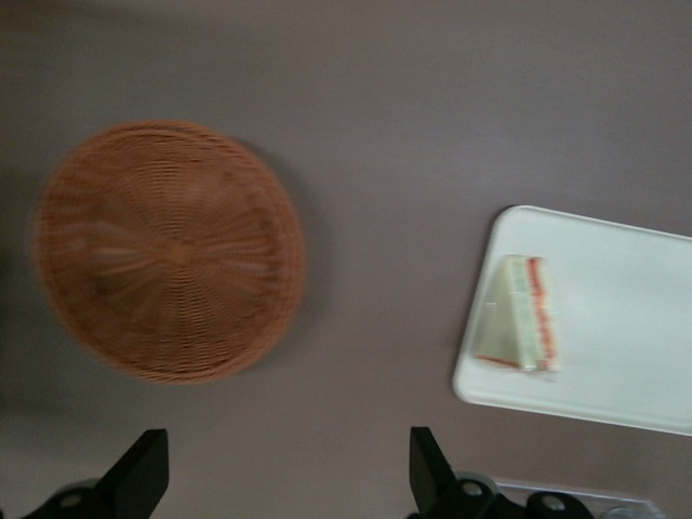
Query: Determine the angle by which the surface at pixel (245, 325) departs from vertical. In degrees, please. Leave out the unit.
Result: 50
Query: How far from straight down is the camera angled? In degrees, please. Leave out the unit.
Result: 10
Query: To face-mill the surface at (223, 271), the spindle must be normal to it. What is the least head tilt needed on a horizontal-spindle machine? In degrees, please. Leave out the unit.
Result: 85
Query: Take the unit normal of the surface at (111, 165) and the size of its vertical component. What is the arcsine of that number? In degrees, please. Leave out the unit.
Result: 45
